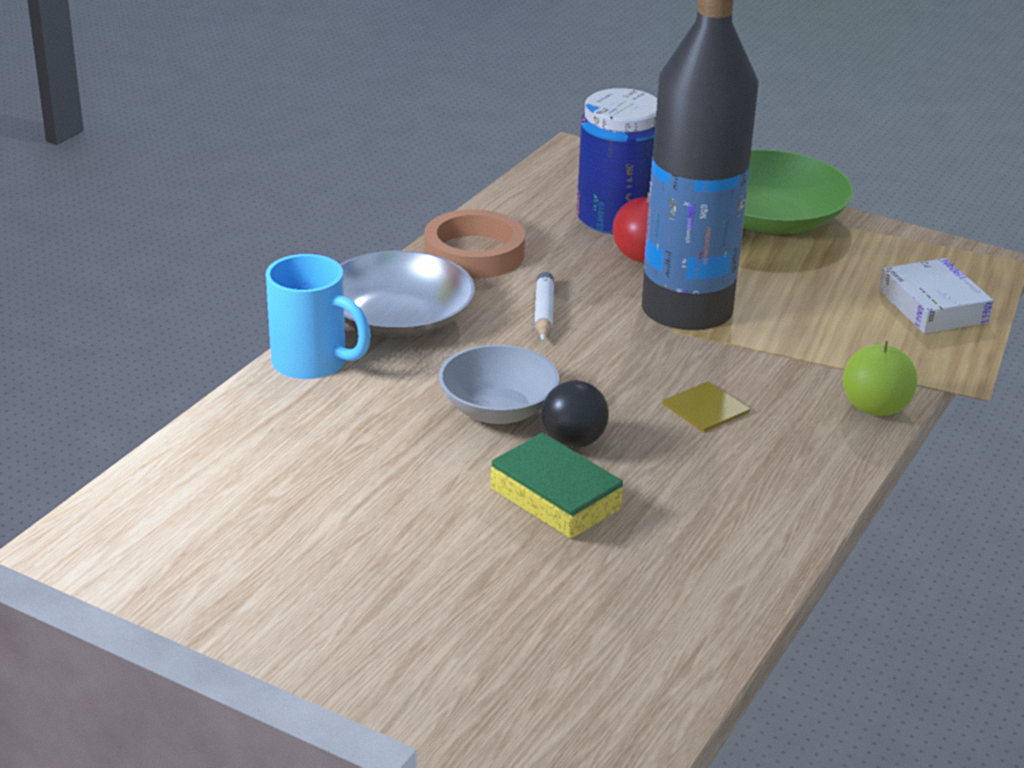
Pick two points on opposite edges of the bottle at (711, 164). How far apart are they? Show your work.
Physical size ~ 8.5 cm
Edges: (652, 160), (748, 168)
Size in the image = sqrt((748 - 652)**2 + (168 - 160)**2) = 96 px
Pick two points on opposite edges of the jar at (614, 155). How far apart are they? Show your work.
Physical size ~ 14.7 cm
Edges: (609, 233), (620, 88)
Size in the image = sqrt((620 - 609)**2 + (233 - 88)**2) = 145 px
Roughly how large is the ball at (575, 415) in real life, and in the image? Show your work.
Physical size ~ 5.5 cm
Edges: (575, 380), (575, 447)
Size in the image = 447 - 380 = 67 px
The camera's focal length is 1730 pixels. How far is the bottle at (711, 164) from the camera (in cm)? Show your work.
Depth = focal length * physical size / size in the image = 1730 * 8.5 / 96 = 153.2 cm
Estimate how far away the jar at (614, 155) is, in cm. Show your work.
Depth = focal length * physical size / size in the image = 1730 * 14.7 / 145 = 175.4 cm
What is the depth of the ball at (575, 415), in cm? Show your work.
Depth = focal length * physical size / size in the image = 1730 * 5.5 / 67 = 142.0 cm
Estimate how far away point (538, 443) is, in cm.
141.0
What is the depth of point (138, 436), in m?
2.715
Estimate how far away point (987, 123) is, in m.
3.795
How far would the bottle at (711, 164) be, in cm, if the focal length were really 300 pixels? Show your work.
Depth = focal length * physical size / size in the image = 300 * 8.5 / 96 = 26.6 cm
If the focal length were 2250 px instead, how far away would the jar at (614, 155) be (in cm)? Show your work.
Depth = focal length * physical size / size in the image = 2250 * 14.7 / 145 = 228.1 cm
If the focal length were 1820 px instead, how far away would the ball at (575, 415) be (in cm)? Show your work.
Depth = focal length * physical size / size in the image = 1820 * 5.5 / 67 = 149.4 cm
